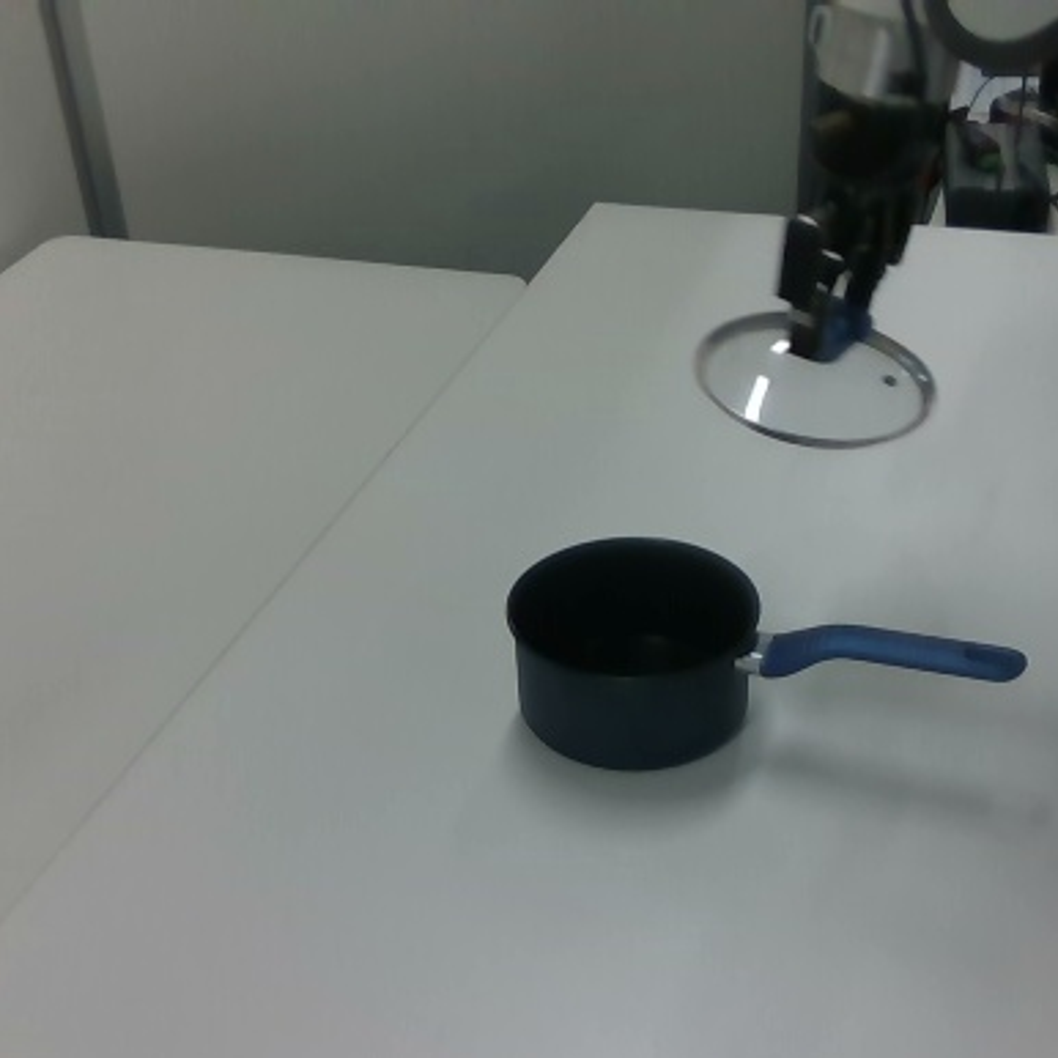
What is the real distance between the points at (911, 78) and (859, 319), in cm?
19.7
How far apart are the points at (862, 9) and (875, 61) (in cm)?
3.1
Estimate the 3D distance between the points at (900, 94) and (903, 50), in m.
0.026
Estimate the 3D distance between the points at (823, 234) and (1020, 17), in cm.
20.5
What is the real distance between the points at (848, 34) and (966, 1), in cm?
13.7
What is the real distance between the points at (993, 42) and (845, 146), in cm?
16.6
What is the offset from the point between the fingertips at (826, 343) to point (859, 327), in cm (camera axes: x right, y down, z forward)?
2.6, -1.4, 1.3
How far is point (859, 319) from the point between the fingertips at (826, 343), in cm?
3.3
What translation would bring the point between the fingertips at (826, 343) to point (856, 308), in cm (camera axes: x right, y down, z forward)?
2.3, -2.7, 0.8
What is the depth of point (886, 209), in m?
1.104
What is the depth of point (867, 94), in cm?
102.5
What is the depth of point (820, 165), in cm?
107.4
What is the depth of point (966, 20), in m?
0.894
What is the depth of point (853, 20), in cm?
101.0
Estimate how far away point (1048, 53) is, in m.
0.896
